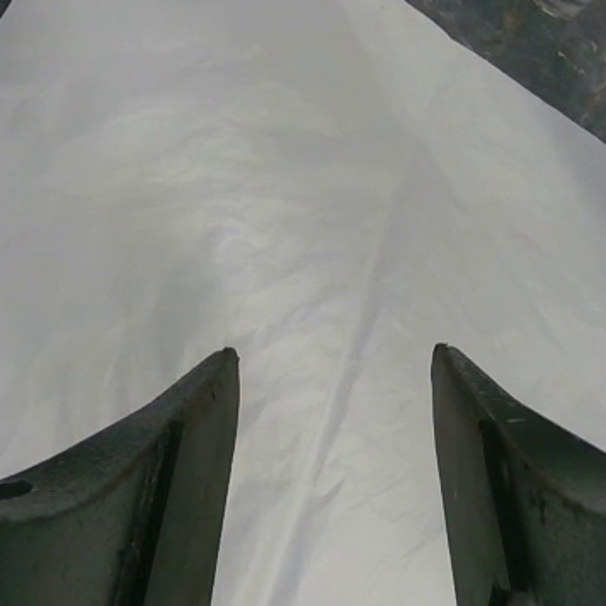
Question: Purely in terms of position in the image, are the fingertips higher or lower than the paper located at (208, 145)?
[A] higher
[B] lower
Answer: B

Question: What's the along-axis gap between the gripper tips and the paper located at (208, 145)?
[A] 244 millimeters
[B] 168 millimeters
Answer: A

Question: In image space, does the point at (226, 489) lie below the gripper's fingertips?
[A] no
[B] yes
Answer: B

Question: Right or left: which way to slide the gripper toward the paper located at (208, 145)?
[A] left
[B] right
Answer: A

